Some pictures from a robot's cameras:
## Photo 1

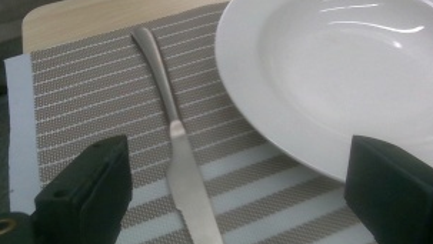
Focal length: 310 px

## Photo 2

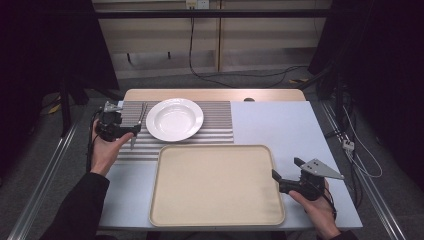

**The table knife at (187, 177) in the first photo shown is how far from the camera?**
193 mm

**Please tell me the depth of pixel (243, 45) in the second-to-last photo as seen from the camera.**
220 mm

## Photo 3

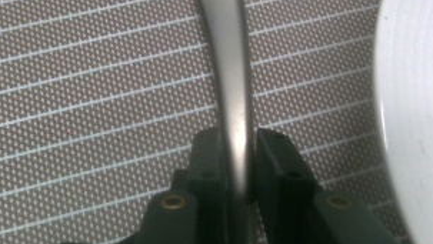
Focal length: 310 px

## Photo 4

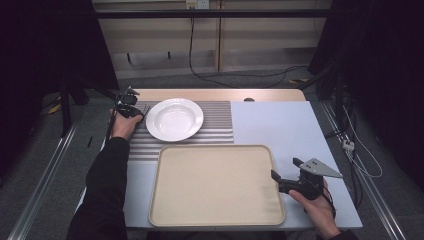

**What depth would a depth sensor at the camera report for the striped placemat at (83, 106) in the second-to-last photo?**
113 mm

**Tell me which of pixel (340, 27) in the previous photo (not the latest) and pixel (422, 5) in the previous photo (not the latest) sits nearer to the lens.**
pixel (422, 5) in the previous photo (not the latest)

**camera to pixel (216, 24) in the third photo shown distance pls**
99 mm

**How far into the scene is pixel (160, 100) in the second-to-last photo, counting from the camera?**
115 mm

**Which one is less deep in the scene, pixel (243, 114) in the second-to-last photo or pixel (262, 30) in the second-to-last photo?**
pixel (243, 114) in the second-to-last photo

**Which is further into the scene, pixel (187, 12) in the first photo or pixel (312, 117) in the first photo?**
pixel (187, 12) in the first photo

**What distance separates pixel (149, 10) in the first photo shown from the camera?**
319 mm

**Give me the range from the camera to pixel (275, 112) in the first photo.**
187 mm

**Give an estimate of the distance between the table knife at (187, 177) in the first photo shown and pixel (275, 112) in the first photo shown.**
67 mm

